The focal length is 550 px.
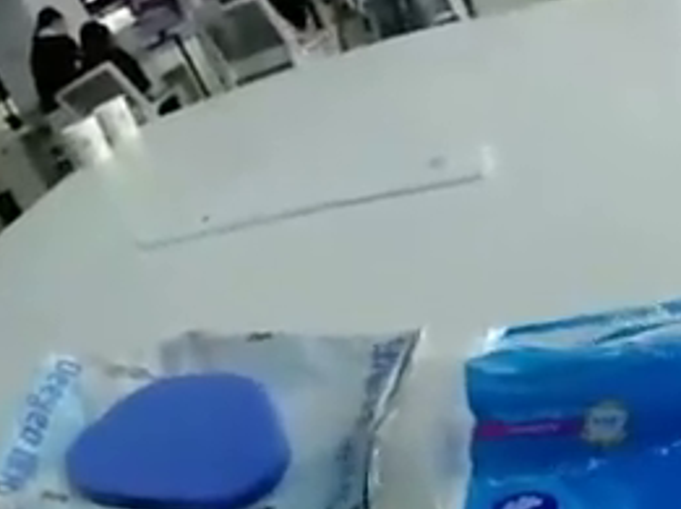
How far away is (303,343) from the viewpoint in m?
0.250

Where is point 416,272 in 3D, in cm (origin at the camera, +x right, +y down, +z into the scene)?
(4.1, 0.9, 29.5)

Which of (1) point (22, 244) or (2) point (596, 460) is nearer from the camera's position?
(2) point (596, 460)

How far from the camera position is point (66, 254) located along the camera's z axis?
53.8cm

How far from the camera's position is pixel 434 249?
308 millimetres

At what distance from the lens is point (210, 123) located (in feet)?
2.672

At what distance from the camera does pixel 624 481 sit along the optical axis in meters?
0.144

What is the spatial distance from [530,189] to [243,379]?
0.210 meters

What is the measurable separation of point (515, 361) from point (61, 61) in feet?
10.545

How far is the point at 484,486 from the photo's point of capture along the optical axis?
161mm

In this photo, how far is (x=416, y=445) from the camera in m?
0.197

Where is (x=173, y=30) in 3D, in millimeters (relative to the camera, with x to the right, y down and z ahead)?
(-996, -1480, 3246)

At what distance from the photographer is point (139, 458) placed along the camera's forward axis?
0.705ft

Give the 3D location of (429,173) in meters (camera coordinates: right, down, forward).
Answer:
(0.066, -0.058, 0.394)

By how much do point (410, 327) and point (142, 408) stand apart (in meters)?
0.134

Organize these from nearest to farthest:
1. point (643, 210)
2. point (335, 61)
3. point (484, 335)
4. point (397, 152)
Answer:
point (484, 335), point (643, 210), point (397, 152), point (335, 61)

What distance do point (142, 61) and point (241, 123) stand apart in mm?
2991

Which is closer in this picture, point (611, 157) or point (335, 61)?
point (611, 157)

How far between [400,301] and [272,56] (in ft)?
8.067

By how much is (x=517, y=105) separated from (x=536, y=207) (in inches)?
7.04

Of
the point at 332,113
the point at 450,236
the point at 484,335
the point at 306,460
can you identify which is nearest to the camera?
the point at 306,460

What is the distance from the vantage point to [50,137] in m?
3.614

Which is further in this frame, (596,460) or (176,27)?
(176,27)
